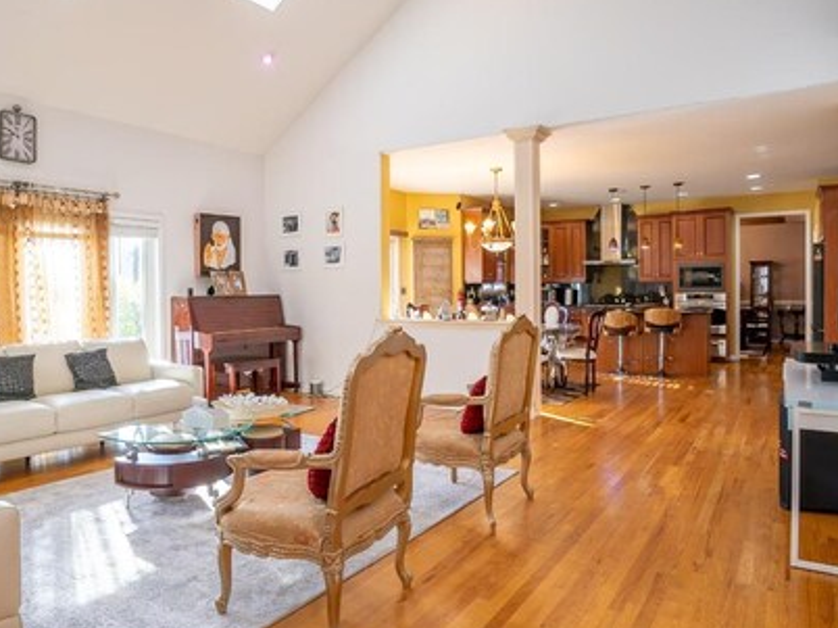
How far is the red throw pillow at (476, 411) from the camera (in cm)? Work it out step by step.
Endpoints: (479, 377), (476, 434)
True size ≈ 31.1 cm
Apparent size = √((479 − 476)² + (434 − 377)²) = 57 px
Focal length ≈ 630 px
Distance from the camera = focal length × true size ÷ apparent size = 630 × 31.1 ÷ 57 = 343.7 cm
